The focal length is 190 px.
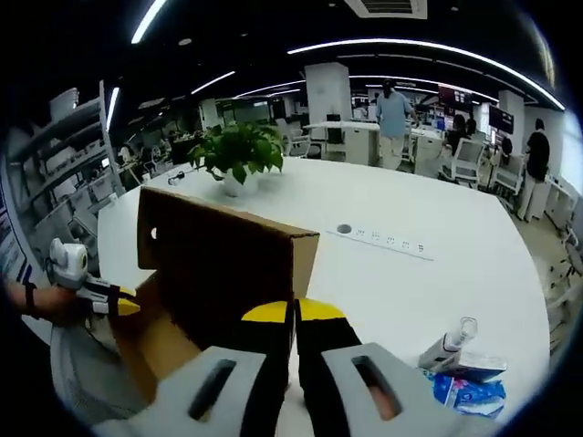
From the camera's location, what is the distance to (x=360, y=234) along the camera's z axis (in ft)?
1.55

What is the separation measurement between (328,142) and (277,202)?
3995mm

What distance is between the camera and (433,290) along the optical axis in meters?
0.29

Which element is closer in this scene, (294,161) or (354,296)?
(354,296)

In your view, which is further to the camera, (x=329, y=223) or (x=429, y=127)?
(x=429, y=127)

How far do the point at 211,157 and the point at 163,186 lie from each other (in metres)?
0.72

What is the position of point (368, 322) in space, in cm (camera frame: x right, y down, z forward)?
(12.9, 17.7, 27.4)

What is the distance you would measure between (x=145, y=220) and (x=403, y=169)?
119.20 inches

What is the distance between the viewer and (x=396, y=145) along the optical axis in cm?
222.9

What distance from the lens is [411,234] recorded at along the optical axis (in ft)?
1.46

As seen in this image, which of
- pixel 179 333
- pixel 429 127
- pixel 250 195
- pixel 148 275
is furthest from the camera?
pixel 429 127

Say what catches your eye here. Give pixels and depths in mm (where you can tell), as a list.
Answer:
- small bottle (447, 348)
- power strip (379, 240): 446 mm
- lid (228, 245)
- potted plant (240, 154): 624 mm

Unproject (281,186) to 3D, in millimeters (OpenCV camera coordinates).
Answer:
(-42, -133, 794)

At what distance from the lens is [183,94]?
426.0 cm

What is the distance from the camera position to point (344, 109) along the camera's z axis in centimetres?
464.5

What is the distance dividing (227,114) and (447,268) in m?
6.41

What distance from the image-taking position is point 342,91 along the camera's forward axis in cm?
443.4

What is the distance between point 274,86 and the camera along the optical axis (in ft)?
16.52
